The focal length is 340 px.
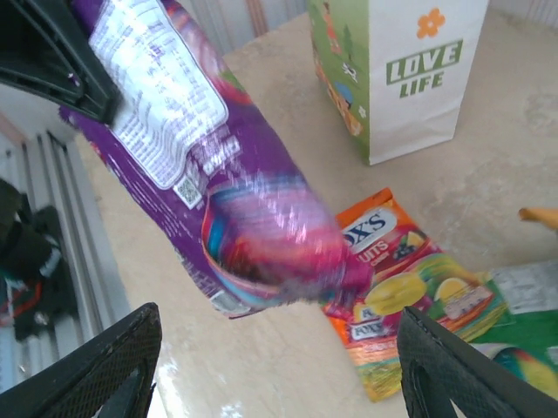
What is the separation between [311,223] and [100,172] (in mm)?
520

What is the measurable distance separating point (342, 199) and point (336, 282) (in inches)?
12.27

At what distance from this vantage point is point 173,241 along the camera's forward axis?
0.159 meters

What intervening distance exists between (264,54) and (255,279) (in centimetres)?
61.0

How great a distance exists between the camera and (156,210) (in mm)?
156

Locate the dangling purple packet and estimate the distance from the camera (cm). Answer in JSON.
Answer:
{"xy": [219, 165], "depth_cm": 11.7}

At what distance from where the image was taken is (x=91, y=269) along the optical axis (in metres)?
0.431

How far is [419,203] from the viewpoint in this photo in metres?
0.385

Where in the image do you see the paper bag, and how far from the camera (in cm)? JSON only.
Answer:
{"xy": [409, 79], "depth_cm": 33.8}

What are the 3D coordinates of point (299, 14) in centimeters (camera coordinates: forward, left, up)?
(76.0, -5.0, 42.9)

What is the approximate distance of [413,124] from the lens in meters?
0.387

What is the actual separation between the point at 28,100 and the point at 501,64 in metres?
0.773

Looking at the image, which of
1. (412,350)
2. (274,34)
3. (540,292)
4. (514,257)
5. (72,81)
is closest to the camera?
(412,350)

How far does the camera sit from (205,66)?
0.395 ft

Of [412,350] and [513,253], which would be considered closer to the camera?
[412,350]

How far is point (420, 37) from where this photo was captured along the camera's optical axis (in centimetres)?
30.6

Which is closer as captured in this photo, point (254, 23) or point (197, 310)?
point (197, 310)

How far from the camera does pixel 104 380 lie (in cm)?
6.6

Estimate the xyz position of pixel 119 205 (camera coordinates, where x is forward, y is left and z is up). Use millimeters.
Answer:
(487, 223, 3)
